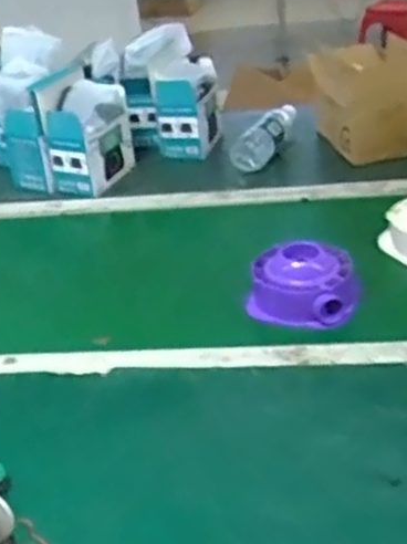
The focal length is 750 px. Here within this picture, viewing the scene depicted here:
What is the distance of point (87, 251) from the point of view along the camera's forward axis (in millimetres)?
1580

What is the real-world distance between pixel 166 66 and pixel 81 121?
0.24 meters

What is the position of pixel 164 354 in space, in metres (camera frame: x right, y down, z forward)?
(-0.048, 0.100, 0.934)

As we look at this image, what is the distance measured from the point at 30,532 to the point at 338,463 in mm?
299

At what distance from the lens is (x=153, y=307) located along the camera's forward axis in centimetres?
159.1

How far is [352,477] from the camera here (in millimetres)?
741

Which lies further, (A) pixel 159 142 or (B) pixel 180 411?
(A) pixel 159 142

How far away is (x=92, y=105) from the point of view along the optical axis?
129.4 centimetres

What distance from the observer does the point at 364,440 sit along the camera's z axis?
77.0 centimetres

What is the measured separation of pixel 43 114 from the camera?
131.1 centimetres

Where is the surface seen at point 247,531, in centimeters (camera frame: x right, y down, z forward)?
(4.0, 23.8, 71.6)

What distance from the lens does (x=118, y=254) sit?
1.56m

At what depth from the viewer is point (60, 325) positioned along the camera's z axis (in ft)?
5.51

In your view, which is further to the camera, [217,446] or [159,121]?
[159,121]

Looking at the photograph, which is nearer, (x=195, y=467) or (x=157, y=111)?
(x=195, y=467)

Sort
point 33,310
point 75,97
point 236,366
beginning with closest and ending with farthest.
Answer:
point 236,366 → point 75,97 → point 33,310

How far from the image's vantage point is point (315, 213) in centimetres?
127.0

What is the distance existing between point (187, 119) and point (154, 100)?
0.07 meters

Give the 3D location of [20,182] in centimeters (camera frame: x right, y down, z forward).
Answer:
(-34.8, -16.9, 141.6)

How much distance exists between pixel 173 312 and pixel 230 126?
407mm

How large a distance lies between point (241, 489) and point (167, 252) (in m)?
0.80

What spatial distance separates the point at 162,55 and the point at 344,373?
0.81m

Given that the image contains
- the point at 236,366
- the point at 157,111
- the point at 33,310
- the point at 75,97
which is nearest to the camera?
the point at 236,366
